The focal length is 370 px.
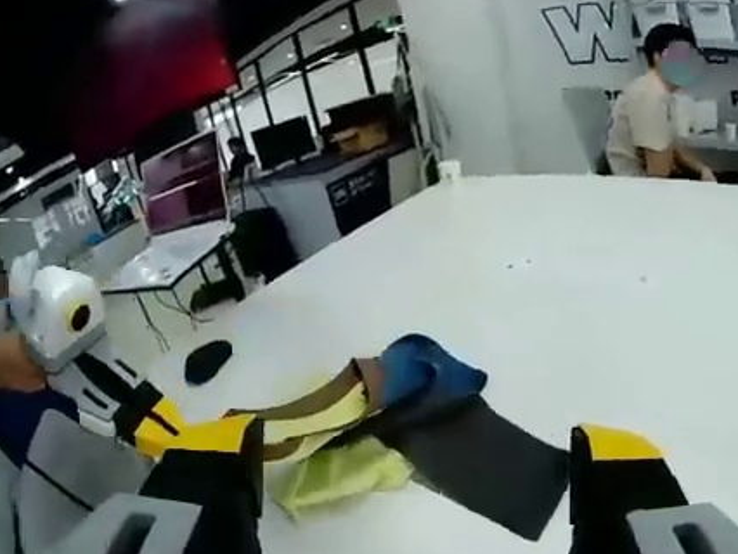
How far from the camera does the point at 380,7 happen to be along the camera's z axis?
3.118 meters

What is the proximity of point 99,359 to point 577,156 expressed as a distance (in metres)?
2.872

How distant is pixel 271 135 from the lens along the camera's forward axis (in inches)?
113.38

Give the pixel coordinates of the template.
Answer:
[480, 459]

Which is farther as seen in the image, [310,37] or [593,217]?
[310,37]

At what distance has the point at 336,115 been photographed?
3824 mm

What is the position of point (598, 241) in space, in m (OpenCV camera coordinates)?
(0.422, -0.063, 0.583)

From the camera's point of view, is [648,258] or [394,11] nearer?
[648,258]

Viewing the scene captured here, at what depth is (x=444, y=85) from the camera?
248.3cm

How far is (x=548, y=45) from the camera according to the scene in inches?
79.91

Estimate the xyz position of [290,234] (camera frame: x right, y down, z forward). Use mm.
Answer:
(-624, -330, 2848)

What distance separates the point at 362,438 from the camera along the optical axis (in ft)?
1.086

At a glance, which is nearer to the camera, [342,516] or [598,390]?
[342,516]

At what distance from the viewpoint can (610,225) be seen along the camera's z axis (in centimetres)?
61.9

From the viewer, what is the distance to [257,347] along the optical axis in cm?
58.7

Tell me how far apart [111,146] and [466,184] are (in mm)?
1063

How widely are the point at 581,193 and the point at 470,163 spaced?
2002 mm

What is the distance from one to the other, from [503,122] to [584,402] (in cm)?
253.0
